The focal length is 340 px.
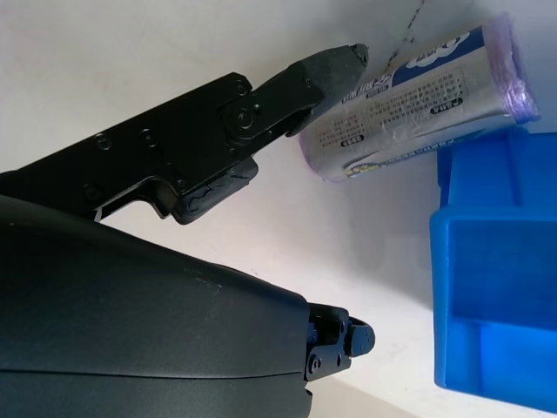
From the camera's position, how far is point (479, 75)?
5.39 inches

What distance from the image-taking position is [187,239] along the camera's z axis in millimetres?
397

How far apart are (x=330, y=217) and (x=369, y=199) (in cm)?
4.1

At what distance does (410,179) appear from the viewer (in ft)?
0.74

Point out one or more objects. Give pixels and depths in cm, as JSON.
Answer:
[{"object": "roll", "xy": [417, 99], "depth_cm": 15.5}]

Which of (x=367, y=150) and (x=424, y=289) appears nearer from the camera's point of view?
(x=367, y=150)

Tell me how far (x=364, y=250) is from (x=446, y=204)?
113 millimetres

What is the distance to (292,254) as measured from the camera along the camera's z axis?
1.111 feet

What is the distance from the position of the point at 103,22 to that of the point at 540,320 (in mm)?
402

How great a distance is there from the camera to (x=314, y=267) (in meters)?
0.34

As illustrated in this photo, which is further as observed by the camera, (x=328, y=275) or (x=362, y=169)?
(x=328, y=275)

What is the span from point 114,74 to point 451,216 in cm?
26.2

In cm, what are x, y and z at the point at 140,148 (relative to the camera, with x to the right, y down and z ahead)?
(-3.2, -1.4, 7.6)

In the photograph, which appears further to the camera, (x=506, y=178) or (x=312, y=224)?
(x=312, y=224)

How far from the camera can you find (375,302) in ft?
1.10

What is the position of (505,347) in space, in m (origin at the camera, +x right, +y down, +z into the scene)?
(0.183, 0.114, 0.282)

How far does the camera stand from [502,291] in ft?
0.87

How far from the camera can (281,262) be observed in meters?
0.35
